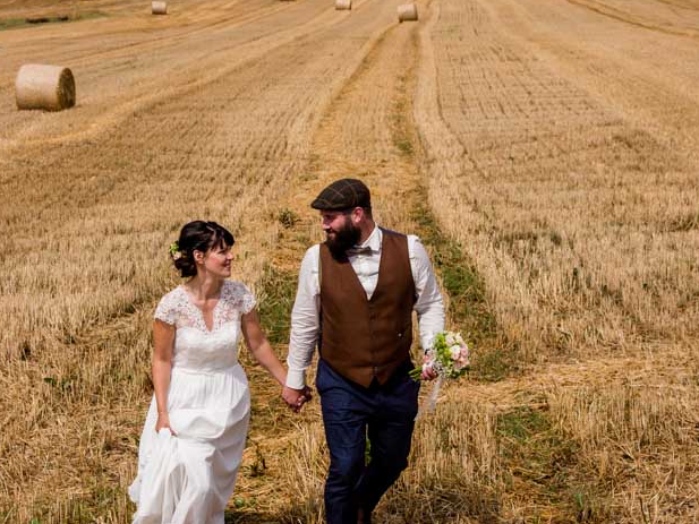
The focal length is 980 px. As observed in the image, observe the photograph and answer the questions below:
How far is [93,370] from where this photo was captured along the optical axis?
8153 mm

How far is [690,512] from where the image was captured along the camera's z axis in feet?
19.8

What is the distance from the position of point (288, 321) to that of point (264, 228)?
344 cm

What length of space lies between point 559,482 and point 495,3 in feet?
137

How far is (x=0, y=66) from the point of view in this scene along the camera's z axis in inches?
1184

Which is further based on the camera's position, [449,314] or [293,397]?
[449,314]

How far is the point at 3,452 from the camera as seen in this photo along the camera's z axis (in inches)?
271

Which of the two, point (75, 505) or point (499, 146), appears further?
point (499, 146)

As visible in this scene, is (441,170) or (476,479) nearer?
(476,479)

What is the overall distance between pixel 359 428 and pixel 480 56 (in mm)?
26057

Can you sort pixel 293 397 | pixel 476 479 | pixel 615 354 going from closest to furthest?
pixel 293 397 → pixel 476 479 → pixel 615 354

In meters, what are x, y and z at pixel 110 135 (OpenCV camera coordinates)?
(-4.68, -2.49, 19.01)

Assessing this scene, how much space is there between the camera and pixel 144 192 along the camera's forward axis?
1479cm

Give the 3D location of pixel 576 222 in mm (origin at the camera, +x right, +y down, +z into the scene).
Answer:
(2881, -506, 12662)

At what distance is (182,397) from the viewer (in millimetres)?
5249

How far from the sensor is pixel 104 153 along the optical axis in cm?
1756

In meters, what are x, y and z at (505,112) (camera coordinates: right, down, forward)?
(3.28, -3.15, 20.81)

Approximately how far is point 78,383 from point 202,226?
3365 mm

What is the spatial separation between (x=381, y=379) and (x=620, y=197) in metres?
9.46

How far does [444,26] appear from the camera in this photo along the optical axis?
38635 millimetres

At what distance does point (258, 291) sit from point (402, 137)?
9385 mm

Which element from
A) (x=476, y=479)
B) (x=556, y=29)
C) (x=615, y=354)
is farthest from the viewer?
(x=556, y=29)

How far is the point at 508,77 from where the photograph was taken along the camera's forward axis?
84.4ft
